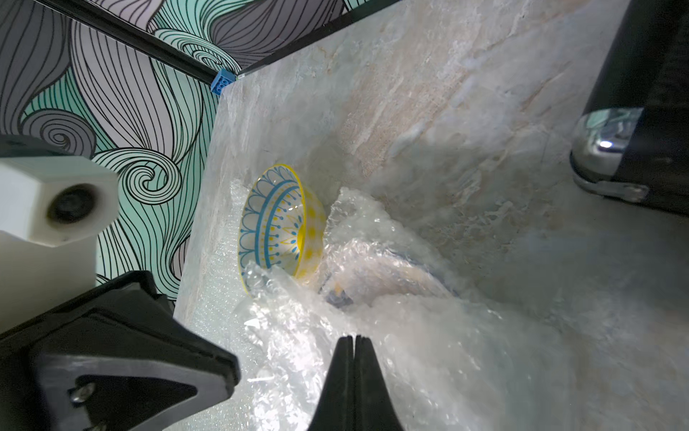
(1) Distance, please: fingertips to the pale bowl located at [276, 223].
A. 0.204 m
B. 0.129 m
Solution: A
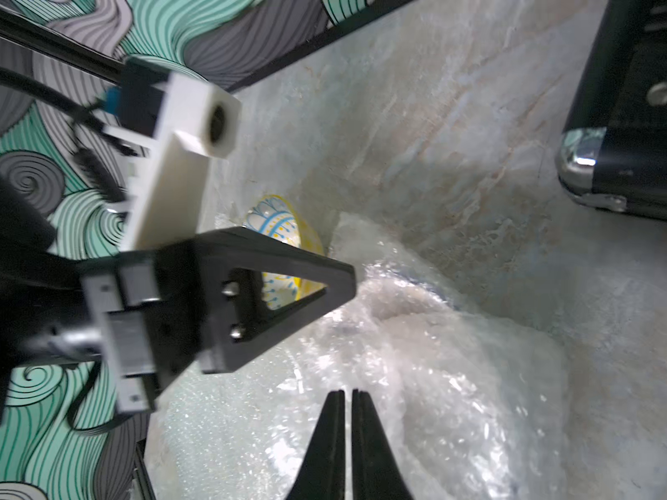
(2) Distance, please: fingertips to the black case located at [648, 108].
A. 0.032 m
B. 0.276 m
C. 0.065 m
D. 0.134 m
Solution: D
